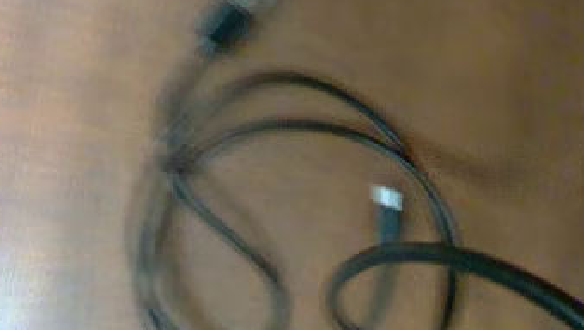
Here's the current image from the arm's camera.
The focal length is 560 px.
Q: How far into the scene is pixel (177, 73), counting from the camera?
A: 22.0 cm
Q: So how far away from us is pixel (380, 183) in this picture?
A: 22.7 cm
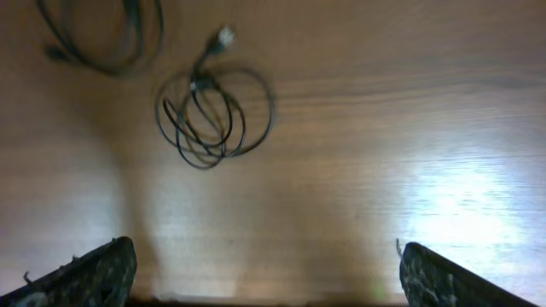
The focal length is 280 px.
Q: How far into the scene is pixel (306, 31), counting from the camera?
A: 28.3 cm
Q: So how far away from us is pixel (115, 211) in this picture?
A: 42.3 cm
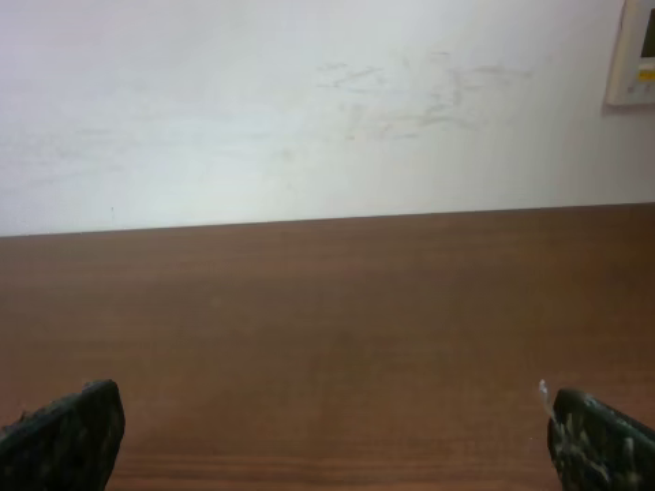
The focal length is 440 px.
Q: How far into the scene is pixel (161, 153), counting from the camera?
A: 61.4 cm
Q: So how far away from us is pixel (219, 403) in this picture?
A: 35.1 cm
